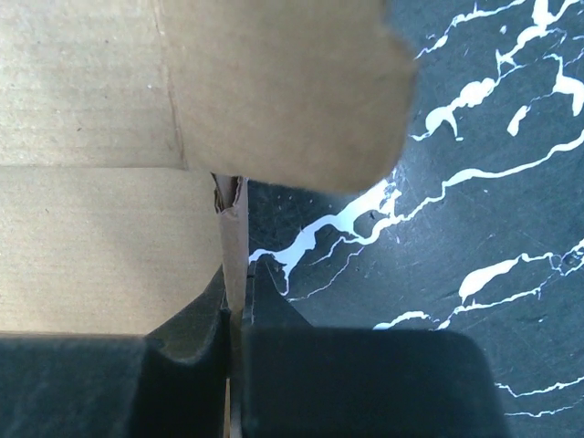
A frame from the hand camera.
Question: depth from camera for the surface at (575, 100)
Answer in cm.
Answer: 15.4

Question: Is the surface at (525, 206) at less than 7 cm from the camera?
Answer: no

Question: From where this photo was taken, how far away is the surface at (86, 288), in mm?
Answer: 167

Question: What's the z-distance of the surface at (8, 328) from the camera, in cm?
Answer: 17.3

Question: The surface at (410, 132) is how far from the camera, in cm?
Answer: 15.8

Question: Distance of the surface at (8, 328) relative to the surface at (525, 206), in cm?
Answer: 23.2

